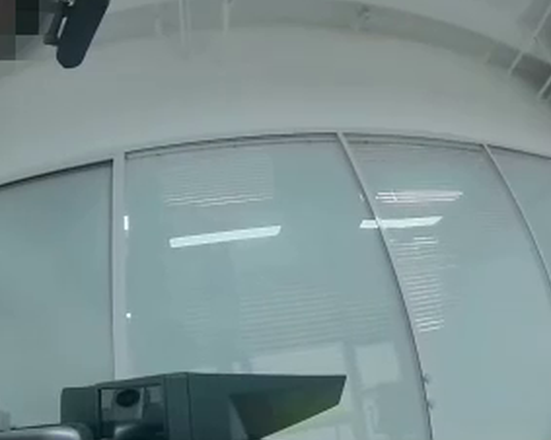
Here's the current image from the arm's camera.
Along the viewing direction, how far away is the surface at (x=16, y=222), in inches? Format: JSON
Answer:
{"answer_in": 39.9}
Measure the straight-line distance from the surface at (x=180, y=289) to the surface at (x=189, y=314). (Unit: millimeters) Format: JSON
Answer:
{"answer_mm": 104}
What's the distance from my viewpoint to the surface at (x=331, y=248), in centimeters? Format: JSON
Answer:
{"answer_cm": 123.0}
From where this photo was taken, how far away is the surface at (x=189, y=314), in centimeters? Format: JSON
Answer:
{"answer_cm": 96.6}
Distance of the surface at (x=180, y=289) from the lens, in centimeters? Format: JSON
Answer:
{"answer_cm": 100.8}
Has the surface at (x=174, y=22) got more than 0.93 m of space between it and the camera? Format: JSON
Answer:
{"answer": true}
